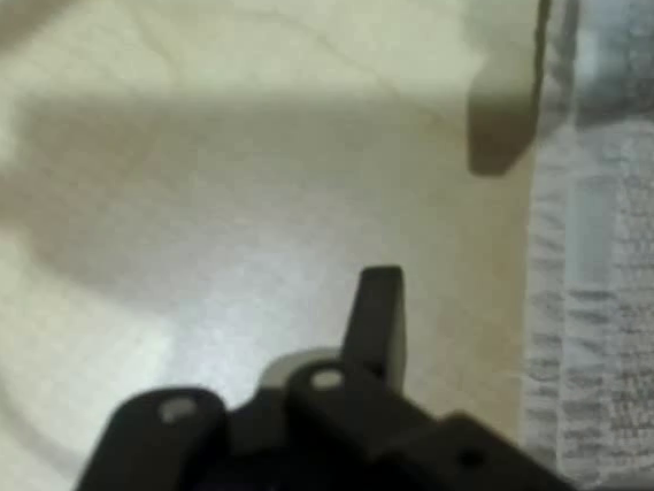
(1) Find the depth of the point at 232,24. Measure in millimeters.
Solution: About 184 mm.
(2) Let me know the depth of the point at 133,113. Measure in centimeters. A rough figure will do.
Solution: I'd estimate 20 cm.
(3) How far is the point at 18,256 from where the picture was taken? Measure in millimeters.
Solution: Its depth is about 218 mm.
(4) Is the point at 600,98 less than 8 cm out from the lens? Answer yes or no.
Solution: No
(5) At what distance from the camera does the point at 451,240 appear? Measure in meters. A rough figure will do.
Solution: I'd estimate 0.19 m.
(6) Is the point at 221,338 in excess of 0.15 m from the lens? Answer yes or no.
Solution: Yes
